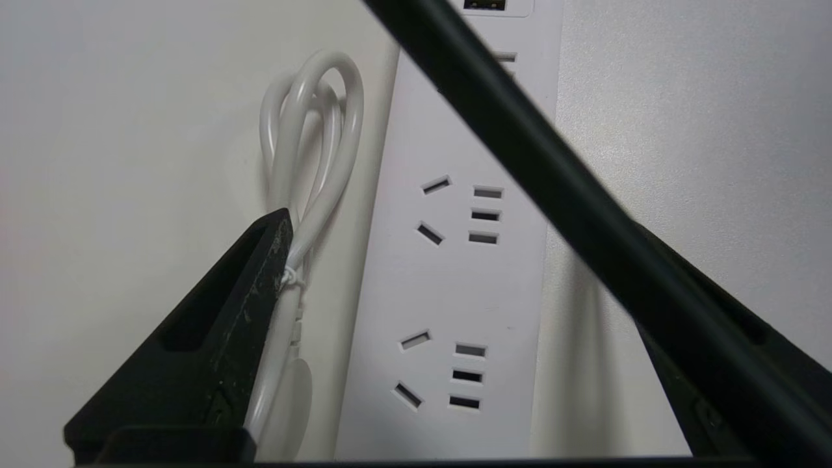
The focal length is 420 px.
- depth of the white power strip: 11 cm
